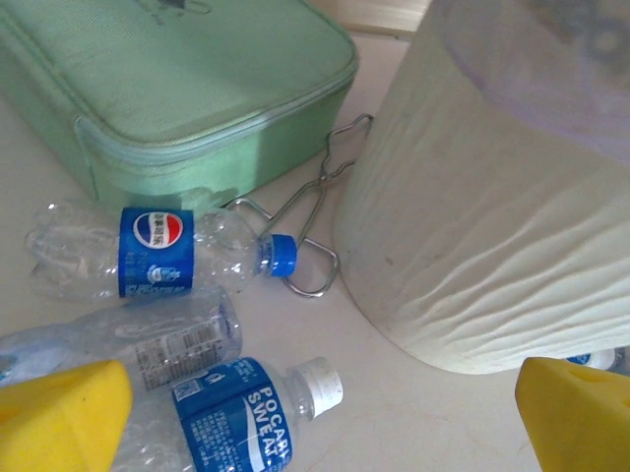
Input: Were the bin at (492, 216) exchanged with an item placed at the very middle of the picture, in which direction, left or right, would the item be carried? Return JSON.
Output: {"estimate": "right"}
Input: From the viewpoint of someone looking back toward the camera, is the Pepsi bottle at (157, 251) on their right or left? Return JSON.
Output: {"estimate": "right"}
Input: In a top-to-bottom list of what's in the photo, would the Pepsi bottle at (157, 251) be placed ahead of the pale-label bottle at (148, 339)? Return JSON.
Output: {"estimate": "yes"}
